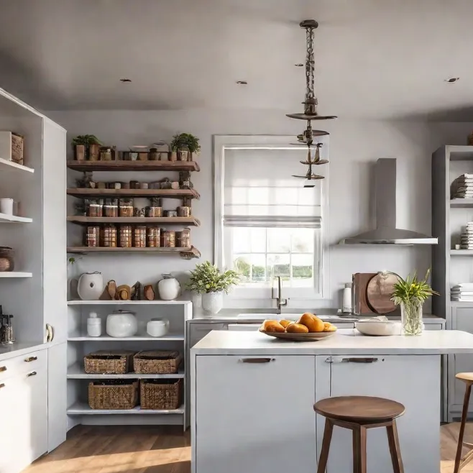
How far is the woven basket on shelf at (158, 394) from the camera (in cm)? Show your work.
Endpoints: (139, 394), (181, 394)
Physical size ≈ 34.1 cm
Size in the image = 181 - 139 = 42 px
Focal length ≈ 580 px
Distance from the camera = focal length * physical size / size in the image = 580 * 34.1 / 42 = 470.9 cm
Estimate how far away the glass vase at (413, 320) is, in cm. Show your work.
Endpoints: (411, 301), (413, 335)
Physical size ≈ 19.8 cm
Size in the image = sqrt((413 - 411)^2 + (335 - 301)^2) = 34 px
Distance from the camera = focal length * physical size / size in the image = 580 * 19.8 / 34 = 337.8 cm
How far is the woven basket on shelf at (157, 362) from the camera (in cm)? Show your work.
Endpoints: (133, 362), (180, 362)
Physical size ≈ 39.1 cm
Size in the image = 180 - 133 = 47 px
Distance from the camera = focal length * physical size / size in the image = 580 * 39.1 / 47 = 482.5 cm
